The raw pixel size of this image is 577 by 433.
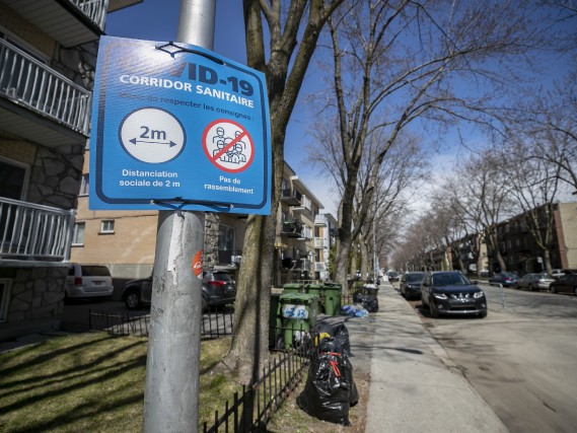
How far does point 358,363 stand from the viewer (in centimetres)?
593

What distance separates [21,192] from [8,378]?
469 centimetres

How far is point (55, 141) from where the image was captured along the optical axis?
7854 millimetres

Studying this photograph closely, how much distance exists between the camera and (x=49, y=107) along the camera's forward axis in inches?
318

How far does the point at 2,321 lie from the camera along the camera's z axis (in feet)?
22.5

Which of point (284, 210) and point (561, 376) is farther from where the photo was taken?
point (284, 210)

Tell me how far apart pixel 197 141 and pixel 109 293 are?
46.4ft

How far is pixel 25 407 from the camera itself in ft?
12.7

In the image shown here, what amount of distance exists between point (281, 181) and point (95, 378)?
4159 mm

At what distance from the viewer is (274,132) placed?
5.03 metres

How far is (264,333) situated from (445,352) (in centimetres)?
440

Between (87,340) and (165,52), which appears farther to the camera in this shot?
(87,340)

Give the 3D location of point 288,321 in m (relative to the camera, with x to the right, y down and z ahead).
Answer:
(0.01, 2.26, 6.70)

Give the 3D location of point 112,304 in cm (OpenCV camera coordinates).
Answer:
(-746, 374, 1339)

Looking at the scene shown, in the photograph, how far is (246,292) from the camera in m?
4.76

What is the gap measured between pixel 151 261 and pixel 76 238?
18.5 feet

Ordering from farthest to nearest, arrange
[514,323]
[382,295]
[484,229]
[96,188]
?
[484,229], [382,295], [514,323], [96,188]

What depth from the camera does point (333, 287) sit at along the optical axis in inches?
475

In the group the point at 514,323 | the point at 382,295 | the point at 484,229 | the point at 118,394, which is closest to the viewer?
the point at 118,394

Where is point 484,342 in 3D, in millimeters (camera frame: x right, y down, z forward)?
(4761, 3055, 7552)

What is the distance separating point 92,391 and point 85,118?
6659mm

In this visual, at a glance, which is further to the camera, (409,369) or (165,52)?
(409,369)

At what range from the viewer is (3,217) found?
294 inches
